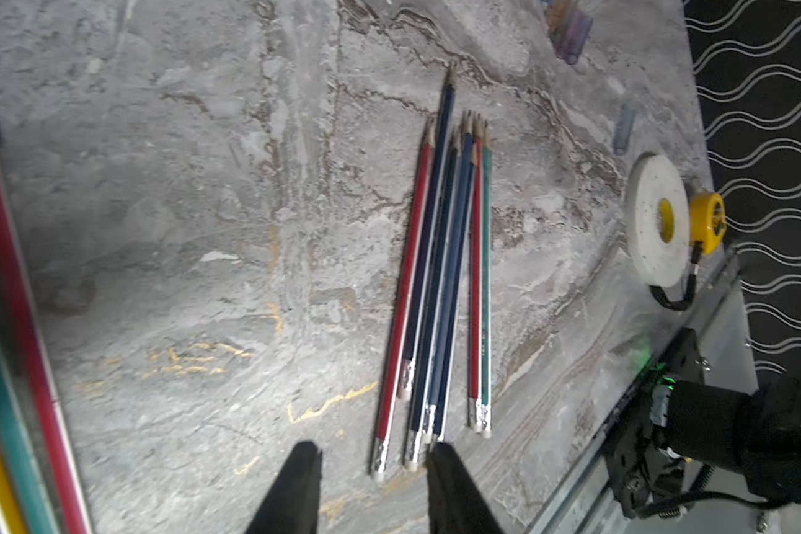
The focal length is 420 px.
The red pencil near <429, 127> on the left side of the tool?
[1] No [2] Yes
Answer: 1
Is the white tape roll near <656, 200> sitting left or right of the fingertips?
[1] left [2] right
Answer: 2
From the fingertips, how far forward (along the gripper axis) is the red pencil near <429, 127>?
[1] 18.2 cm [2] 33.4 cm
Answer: 1
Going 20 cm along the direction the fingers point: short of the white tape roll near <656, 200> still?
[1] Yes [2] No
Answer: 1
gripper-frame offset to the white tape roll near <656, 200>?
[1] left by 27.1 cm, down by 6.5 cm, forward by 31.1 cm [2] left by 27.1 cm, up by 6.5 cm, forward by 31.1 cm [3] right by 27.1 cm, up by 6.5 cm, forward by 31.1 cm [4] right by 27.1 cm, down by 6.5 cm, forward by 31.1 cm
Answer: 4
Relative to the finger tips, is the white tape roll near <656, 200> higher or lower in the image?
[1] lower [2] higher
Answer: 2
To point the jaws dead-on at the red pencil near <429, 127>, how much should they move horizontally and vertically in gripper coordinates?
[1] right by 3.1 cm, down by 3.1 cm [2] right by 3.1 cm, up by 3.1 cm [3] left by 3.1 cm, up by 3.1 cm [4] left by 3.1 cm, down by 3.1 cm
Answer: 2
